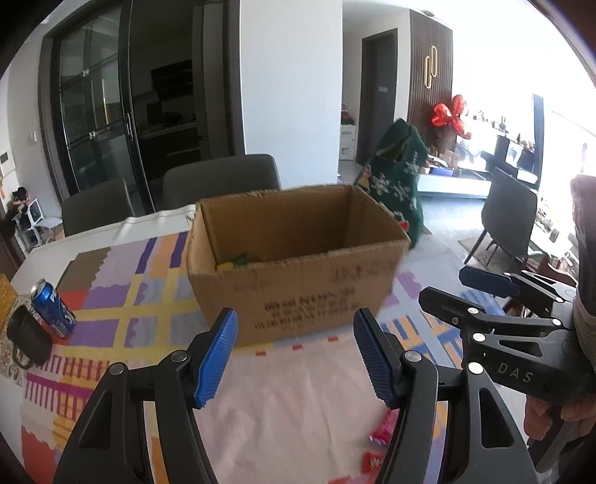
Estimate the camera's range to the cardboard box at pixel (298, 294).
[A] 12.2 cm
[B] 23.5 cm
B
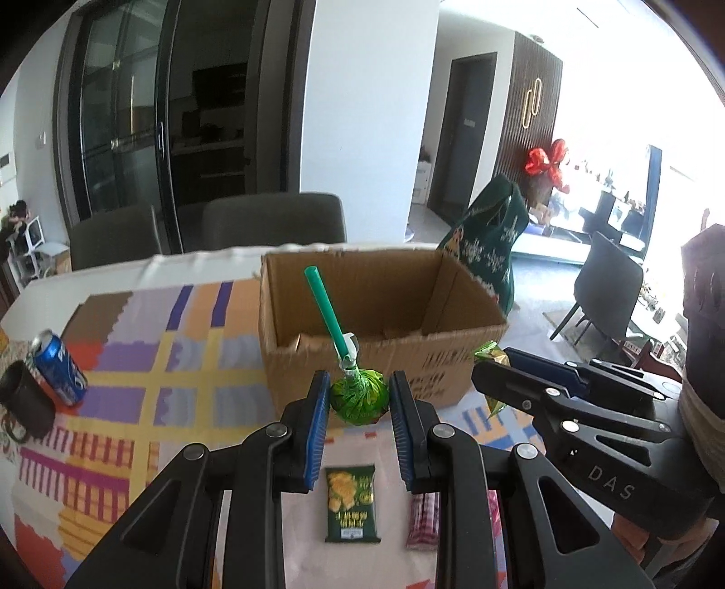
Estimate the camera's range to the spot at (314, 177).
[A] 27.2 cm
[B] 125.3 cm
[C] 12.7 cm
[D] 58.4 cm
B
